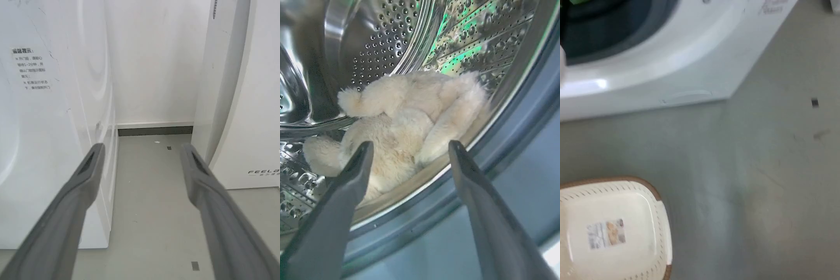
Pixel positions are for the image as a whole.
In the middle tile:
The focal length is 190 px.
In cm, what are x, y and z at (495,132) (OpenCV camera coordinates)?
(6.7, -0.7, 17.3)

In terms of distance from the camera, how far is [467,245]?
0.148 metres

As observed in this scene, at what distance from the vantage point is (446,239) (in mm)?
156

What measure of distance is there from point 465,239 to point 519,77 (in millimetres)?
141

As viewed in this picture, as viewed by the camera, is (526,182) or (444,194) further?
(444,194)

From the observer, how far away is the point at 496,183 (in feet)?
0.526

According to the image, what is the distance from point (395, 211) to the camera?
184mm

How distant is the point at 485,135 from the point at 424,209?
0.294 ft

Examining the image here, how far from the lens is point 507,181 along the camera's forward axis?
0.156 m

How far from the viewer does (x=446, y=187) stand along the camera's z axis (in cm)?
18.5

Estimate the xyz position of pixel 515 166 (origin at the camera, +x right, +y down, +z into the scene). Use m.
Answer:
(0.076, 0.021, 0.155)

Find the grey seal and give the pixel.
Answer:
(525, 118)

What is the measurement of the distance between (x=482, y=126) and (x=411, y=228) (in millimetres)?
115

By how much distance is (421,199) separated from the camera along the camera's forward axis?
0.610 ft

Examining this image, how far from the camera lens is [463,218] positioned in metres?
0.161

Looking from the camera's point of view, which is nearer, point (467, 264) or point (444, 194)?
point (467, 264)
